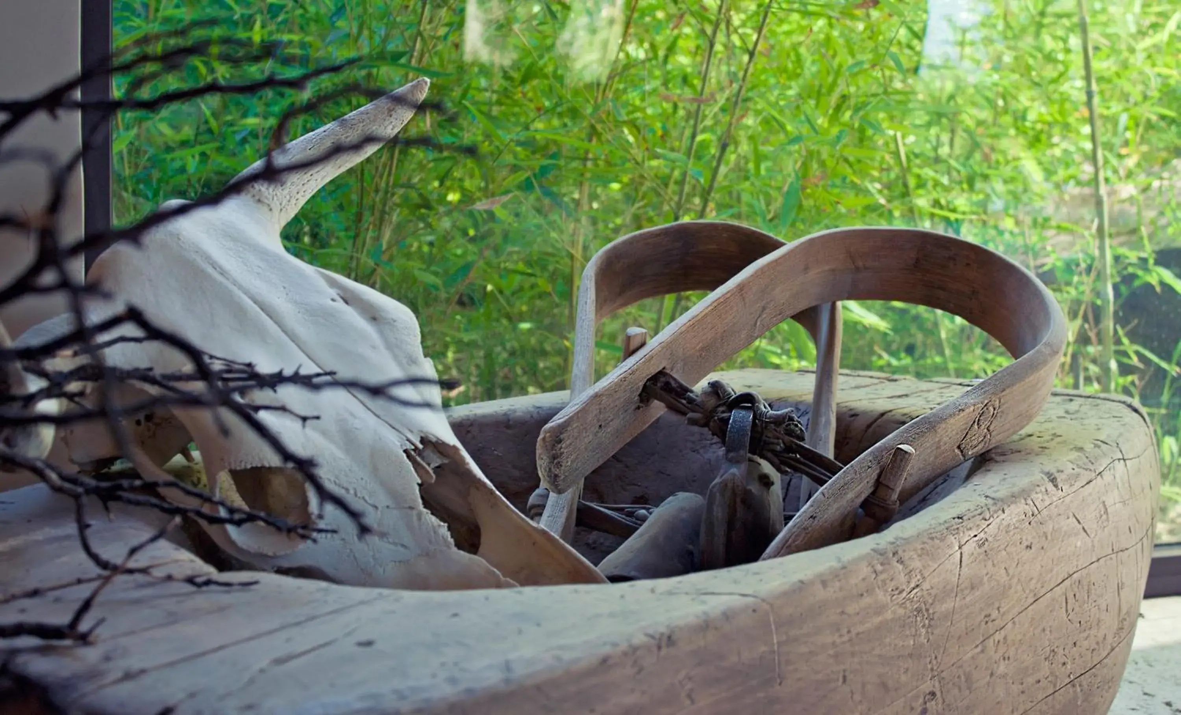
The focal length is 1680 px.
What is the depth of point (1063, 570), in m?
1.400
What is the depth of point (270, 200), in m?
1.448
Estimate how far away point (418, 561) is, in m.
1.271
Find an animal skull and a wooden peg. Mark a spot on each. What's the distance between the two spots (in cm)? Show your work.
Animal skull: pixel (315, 334), depth ≈ 133.4 cm
Wooden peg: pixel (885, 492), depth ≈ 143.6 cm
Difference across the image ≈ 48.9 cm
Depth difference = 143.6 − 133.4 = 10.2 cm
Total distance = √(difference across the image² + depth difference²) = √(48.9² + 10.2²) = 50.0 cm
